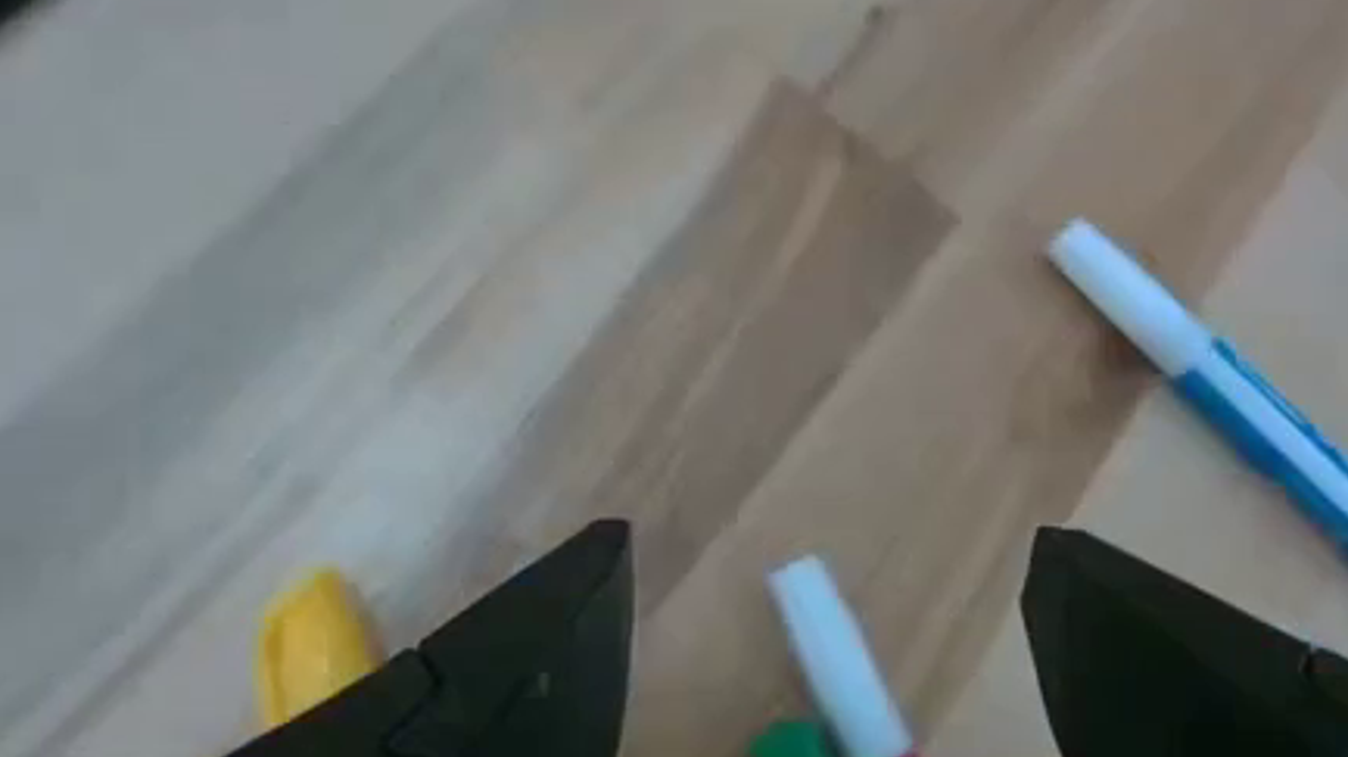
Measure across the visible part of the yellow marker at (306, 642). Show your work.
Real size ≈ 1.5 cm
Edge pixels: (256, 671), (359, 612)
Apparent size = √((359 − 256)² + (671 − 612)²) = 119 px
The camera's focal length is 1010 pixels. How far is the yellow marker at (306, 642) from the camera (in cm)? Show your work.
Distance = focal length × real size / apparent size = 1010 × 1.5 / 119 = 12.7 cm
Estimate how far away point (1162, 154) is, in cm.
18.8
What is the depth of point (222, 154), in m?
0.15
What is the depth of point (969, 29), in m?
0.19
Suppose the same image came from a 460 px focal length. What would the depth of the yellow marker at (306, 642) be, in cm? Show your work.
Distance = focal length × real size / apparent size = 460 × 1.5 / 119 = 5.8 cm
